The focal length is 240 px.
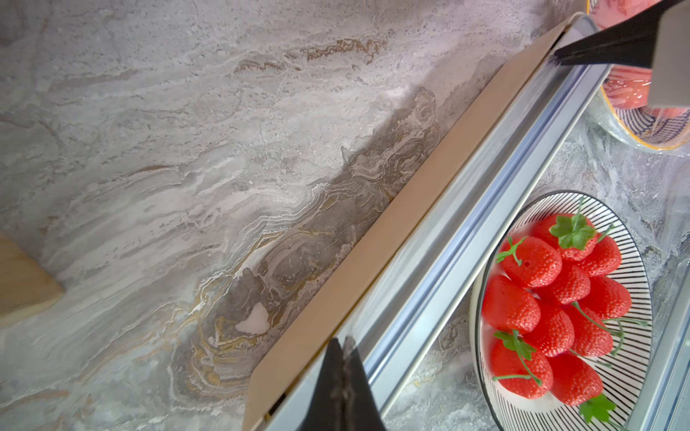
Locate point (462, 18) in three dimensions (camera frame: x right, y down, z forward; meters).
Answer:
(0.114, -0.172, 0.229)

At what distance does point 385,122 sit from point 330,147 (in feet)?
0.174

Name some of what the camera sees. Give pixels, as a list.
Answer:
- box (429, 261)
- plate (640, 276)

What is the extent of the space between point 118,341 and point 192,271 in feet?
0.174

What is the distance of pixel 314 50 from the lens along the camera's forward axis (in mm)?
187

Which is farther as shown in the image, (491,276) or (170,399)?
(491,276)

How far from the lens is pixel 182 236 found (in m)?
0.156

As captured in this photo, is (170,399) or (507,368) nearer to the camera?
(170,399)

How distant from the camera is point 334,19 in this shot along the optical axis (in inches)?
7.58

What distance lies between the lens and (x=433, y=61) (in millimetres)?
217

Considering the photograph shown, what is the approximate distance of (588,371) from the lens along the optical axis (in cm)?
19.8

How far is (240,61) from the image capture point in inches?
6.73

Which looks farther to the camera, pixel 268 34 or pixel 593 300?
pixel 593 300

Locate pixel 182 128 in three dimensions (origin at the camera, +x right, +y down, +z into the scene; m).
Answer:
(-0.105, -0.051, 0.159)

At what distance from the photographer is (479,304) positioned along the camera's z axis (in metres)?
0.170

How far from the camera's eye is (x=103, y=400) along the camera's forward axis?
0.141 m

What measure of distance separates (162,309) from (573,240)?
0.302 metres

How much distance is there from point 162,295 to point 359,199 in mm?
145
